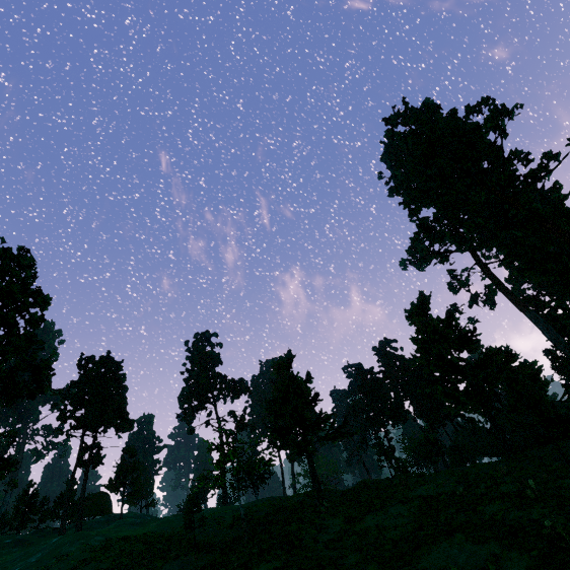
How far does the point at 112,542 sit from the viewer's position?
2829 centimetres

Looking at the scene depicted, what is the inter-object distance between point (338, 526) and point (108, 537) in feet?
84.9

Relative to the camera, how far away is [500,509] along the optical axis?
12926 millimetres

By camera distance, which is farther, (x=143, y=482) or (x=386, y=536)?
(x=143, y=482)

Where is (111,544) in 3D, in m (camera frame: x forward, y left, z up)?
(27.69, 15.15, -22.65)

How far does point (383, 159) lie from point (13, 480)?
7672 cm

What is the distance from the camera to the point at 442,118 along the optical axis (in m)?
33.8

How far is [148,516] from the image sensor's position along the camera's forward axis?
2290 inches

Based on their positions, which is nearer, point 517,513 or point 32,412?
point 517,513

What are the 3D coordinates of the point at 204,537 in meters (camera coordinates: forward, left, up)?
(27.14, 6.90, -21.66)

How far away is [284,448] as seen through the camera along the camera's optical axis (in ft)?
93.2

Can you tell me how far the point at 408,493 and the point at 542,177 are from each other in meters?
34.7

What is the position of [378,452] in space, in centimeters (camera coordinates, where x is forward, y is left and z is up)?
(3386, -1003, -1798)

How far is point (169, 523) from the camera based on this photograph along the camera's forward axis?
32.6 m

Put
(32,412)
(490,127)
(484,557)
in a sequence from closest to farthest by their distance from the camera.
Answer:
1. (484,557)
2. (490,127)
3. (32,412)

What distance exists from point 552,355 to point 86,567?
6985 cm

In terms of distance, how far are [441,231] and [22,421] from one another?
97317 millimetres

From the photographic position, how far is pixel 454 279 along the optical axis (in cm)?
5609

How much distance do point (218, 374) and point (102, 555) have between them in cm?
3597

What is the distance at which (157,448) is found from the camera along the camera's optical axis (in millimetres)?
78676

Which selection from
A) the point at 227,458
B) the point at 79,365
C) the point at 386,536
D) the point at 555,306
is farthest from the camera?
the point at 555,306

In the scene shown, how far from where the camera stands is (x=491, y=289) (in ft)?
175
